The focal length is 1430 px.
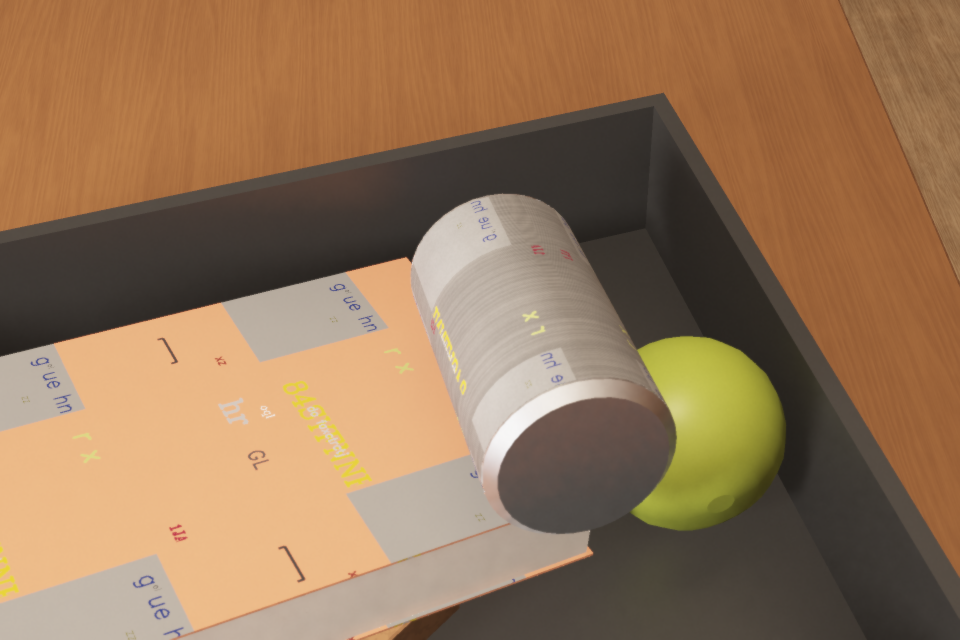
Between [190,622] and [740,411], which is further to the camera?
[740,411]

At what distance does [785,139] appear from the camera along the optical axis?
0.714 meters

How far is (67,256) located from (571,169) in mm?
217

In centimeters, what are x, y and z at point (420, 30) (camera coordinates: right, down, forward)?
(-3.3, -15.9, 78.7)

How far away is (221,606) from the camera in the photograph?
0.449m

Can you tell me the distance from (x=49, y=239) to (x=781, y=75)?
385 mm

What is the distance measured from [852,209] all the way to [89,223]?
34.8cm

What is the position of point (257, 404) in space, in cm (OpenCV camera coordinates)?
(-8.2, 3.1, 52.7)

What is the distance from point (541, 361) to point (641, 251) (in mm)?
215

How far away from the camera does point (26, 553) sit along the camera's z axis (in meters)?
0.461

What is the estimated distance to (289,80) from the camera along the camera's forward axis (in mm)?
760

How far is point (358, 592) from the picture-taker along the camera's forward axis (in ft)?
1.546

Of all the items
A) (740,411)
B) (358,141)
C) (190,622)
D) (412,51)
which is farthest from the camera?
(412,51)

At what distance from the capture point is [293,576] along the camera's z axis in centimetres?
46.1

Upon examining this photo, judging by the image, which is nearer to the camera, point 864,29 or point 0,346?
point 0,346

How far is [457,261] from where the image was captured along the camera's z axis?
512mm

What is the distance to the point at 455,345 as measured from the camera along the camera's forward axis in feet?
1.610
